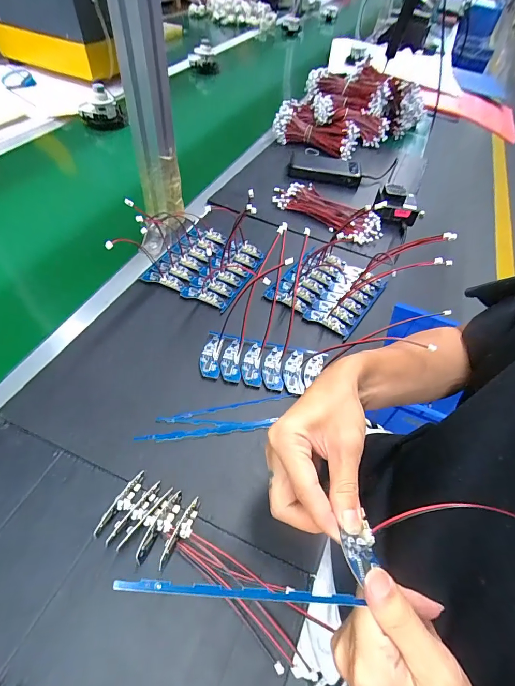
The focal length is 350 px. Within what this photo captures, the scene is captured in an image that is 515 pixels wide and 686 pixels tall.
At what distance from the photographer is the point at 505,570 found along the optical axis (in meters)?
0.26

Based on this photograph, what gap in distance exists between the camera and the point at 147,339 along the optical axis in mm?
475

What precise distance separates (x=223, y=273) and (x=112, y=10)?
0.980ft

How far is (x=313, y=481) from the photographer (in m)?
0.23

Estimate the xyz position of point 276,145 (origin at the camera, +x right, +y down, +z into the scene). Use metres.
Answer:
(0.046, -0.468, 0.853)

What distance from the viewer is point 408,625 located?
18.0 cm

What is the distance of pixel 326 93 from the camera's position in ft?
2.94

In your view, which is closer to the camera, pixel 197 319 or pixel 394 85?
pixel 197 319

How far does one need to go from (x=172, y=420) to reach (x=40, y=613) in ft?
0.62

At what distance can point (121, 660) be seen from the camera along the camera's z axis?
25.8 centimetres

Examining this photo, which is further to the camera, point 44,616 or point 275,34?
point 275,34

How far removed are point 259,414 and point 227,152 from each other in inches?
42.85

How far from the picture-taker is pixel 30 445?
1.166 ft

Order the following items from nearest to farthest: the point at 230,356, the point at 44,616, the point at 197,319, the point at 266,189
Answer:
1. the point at 44,616
2. the point at 230,356
3. the point at 197,319
4. the point at 266,189

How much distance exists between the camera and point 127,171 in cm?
109.7

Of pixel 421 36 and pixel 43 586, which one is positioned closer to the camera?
pixel 43 586

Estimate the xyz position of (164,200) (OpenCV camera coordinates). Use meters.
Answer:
(-0.136, -0.210, 0.531)

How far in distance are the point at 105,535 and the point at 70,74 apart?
4.035 ft

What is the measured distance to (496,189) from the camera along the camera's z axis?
210.2 centimetres

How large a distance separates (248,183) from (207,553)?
68.0 centimetres

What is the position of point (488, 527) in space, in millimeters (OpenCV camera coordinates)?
(193, 154, 276)

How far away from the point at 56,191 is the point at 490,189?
229.1cm

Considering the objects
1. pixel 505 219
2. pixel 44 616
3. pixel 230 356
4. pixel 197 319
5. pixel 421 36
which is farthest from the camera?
pixel 505 219
